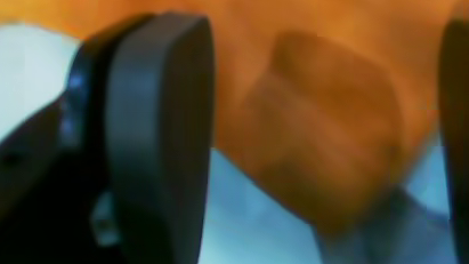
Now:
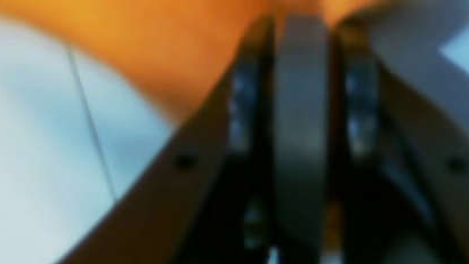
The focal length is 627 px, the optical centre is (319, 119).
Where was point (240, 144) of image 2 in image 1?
on the gripper
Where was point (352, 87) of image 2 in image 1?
on the gripper
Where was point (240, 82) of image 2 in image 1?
on the gripper
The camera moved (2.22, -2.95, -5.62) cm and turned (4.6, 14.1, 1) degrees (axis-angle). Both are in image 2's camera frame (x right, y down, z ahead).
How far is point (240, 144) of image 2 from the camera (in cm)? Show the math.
Same point in image 1: it moves with the camera, so can't triangulate
Depth by eye ~ 8.8 cm
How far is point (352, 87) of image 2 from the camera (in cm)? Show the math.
Same point in image 1: it moves with the camera, so can't triangulate
Depth by eye ~ 9.8 cm
